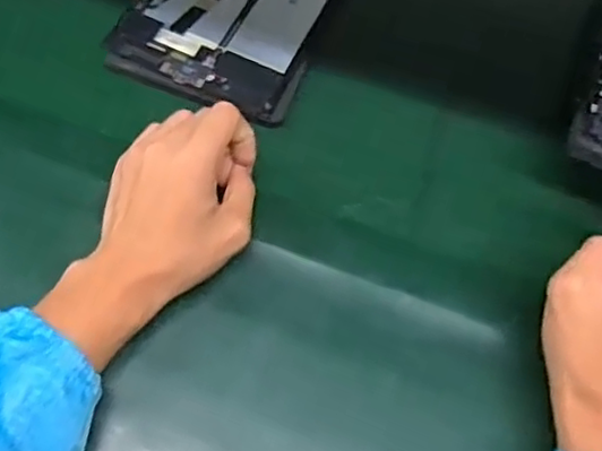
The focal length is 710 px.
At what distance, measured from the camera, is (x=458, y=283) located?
1.652ft

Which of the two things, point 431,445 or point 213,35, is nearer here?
point 431,445

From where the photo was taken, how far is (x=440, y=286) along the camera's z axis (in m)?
0.504

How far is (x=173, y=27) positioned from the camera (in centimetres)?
55.6

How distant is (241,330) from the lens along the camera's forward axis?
0.476m

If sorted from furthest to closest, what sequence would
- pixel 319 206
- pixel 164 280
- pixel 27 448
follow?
pixel 319 206, pixel 164 280, pixel 27 448

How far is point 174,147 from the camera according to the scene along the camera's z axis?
443mm

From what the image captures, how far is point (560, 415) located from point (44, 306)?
303mm

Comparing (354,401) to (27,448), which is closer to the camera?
(27,448)

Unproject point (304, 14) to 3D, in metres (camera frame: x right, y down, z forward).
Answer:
(0.003, -0.179, 0.584)

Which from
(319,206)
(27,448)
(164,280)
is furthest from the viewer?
(319,206)

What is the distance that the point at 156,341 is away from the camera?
46.7 centimetres

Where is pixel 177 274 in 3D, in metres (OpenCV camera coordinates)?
(-0.077, 0.029, 0.441)

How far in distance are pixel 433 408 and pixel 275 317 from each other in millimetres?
109

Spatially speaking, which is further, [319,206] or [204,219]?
[319,206]

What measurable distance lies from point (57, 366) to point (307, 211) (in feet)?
0.678

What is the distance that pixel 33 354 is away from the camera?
39.1 centimetres

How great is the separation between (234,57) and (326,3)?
0.323 feet

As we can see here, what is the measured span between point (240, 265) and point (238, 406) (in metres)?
0.088

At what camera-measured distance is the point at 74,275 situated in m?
0.436

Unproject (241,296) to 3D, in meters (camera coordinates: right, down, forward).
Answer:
(-0.041, 0.045, 0.480)

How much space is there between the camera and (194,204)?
437 mm

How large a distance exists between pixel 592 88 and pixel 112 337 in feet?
1.201
